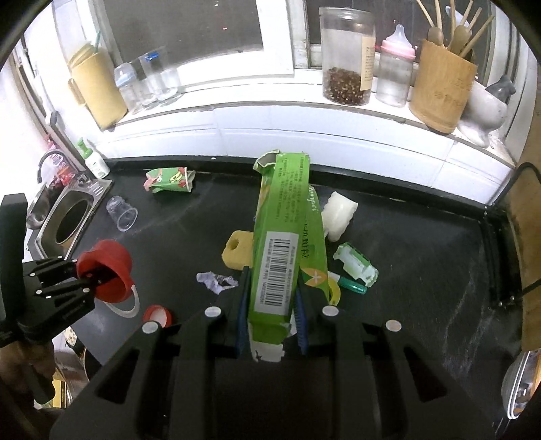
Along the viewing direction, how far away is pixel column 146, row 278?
From the viewpoint of this photo, pixel column 146, row 278 is 34.6cm away.
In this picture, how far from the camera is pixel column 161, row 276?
Along the camera's viewing axis, pixel column 161, row 276 is 34.7cm out.
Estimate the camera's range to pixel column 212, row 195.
Along the camera's viewing axis, pixel column 212, row 195 is 44.1cm out.
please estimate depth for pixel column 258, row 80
The range from the camera to pixel column 258, row 80 is 35.7cm.
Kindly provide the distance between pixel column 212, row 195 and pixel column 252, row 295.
Pixel column 212, row 195 and pixel column 252, row 295 are 37.2cm apart.
